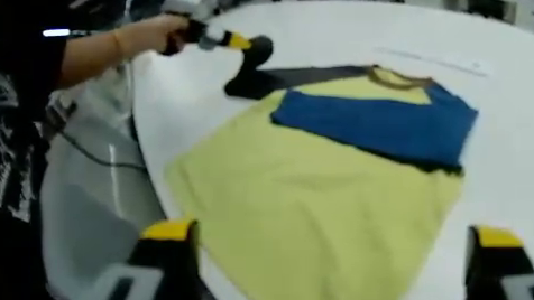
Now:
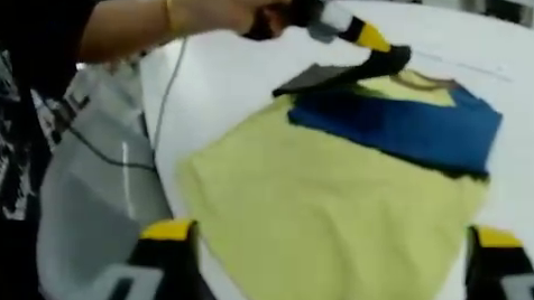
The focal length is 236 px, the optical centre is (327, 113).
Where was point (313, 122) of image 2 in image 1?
[293, 122]
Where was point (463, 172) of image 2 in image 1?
[437, 167]
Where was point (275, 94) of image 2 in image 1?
[257, 97]
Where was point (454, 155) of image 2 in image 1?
[429, 150]
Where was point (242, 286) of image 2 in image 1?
[232, 278]
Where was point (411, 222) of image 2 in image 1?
[387, 214]
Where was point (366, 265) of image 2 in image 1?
[345, 255]
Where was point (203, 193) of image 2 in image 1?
[192, 192]
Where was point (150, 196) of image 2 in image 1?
[142, 198]
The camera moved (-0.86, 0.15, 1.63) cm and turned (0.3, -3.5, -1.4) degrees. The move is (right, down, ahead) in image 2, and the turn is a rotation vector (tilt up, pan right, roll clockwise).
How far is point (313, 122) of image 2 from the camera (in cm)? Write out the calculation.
Same point in image 1: (293, 122)
Lens distortion: small
Without the rotation = (293, 122) rotated by (-0.3, 3.5, 1.4) degrees = (307, 123)
Disparity in x = 307 - 313 = -6 px, too small to triangulate
Depth ≈ 35.2 cm
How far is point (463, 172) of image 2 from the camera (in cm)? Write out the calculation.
Same point in image 1: (437, 167)
Lens distortion: too large to triangulate
Depth ≈ 23.5 cm
